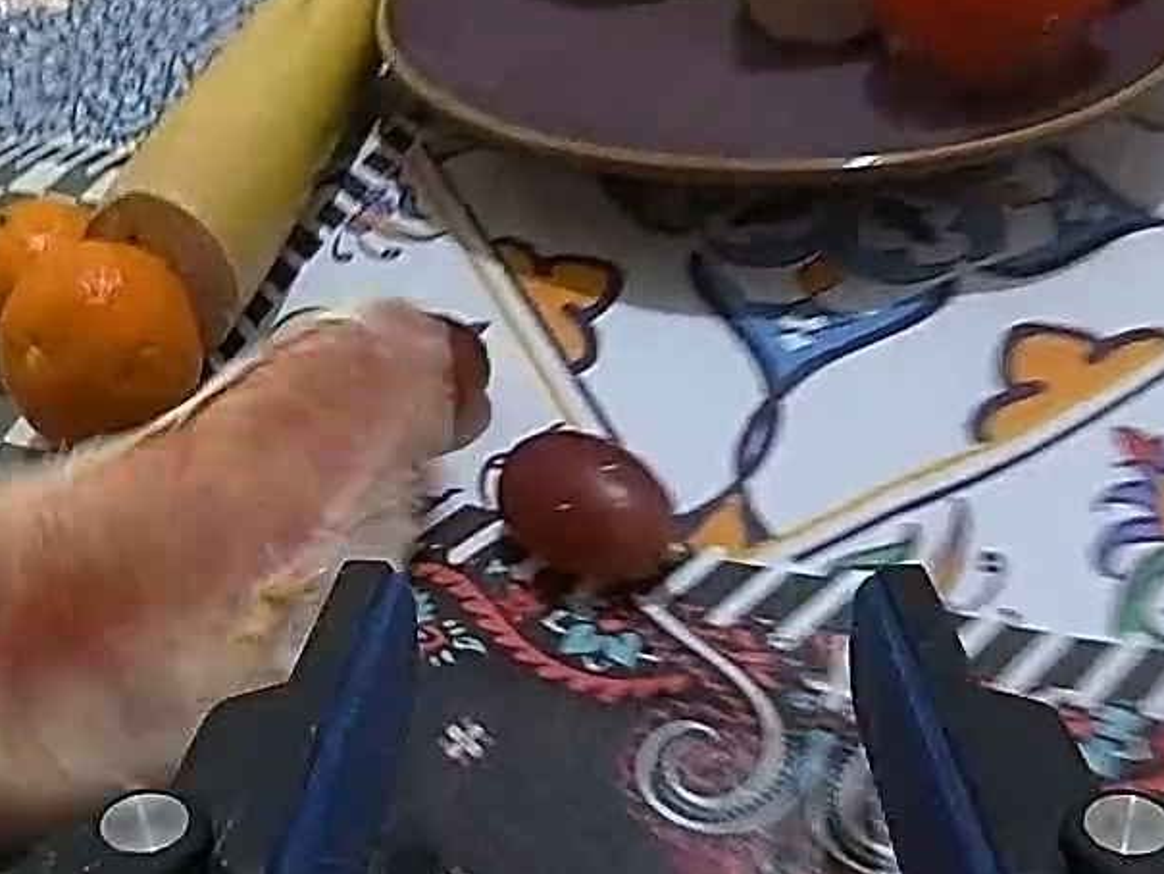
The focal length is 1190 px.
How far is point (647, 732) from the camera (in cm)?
14.9
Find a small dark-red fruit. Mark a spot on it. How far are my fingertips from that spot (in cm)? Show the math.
Where the fingertips would meet: pixel (633, 640), depth ≈ 12.9 cm
Small dark-red fruit: pixel (583, 497), depth ≈ 16.4 cm
Forward = object depth - fingertip depth = 16.4 - 12.9 = 3.5 cm
Right of the fingertips ≈ -0.7 cm
Down from the fingertips ≈ -1.1 cm
Distance = √(forward² + right² + down²) = √(3.5² + (-0.7)² + (-1.1)²) = 3.7 cm
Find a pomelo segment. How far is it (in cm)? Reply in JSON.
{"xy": [122, 576], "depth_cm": 13.5}
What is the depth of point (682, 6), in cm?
28.8
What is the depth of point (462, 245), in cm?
23.9
